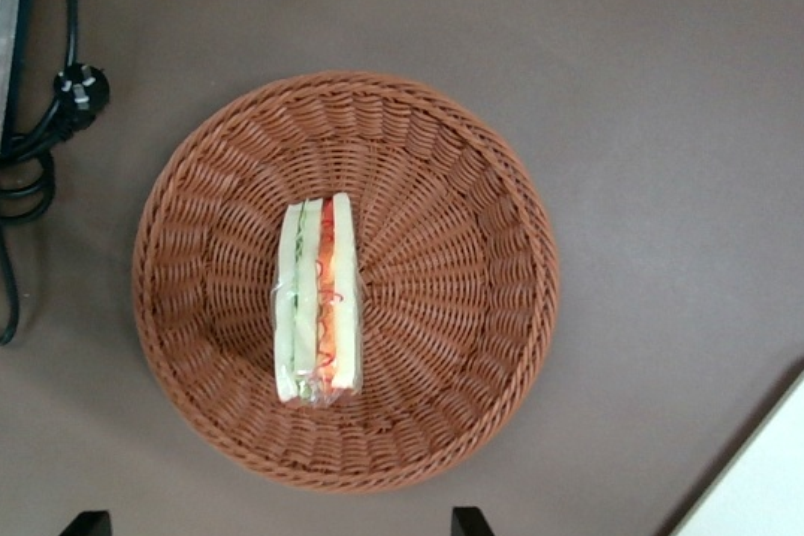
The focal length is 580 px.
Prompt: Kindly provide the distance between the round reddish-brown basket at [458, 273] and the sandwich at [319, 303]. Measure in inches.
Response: ~4.8 inches

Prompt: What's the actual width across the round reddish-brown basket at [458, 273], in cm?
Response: ~28.8 centimetres

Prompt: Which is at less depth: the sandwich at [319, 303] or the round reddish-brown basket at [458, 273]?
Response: the sandwich

